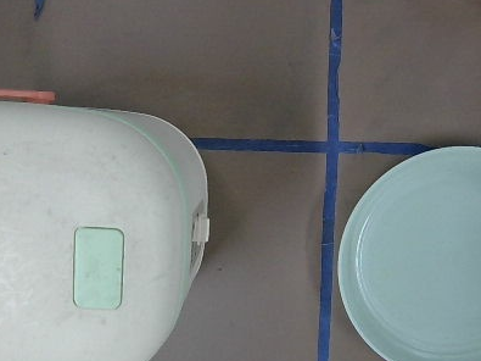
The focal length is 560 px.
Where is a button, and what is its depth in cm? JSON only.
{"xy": [98, 283], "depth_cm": 30.1}
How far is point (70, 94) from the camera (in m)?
0.469
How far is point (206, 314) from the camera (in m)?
0.495
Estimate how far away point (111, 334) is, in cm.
30.7
